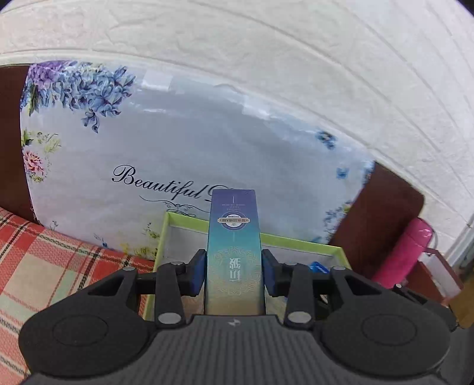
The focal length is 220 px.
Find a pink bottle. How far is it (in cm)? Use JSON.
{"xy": [414, 241], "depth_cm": 30.9}
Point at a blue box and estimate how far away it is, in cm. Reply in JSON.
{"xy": [234, 285], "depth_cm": 12.4}
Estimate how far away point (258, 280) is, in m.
0.127
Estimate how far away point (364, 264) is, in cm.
38.8
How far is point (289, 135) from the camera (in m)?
0.232
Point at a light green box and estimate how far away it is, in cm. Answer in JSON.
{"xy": [329, 256], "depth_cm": 33.6}
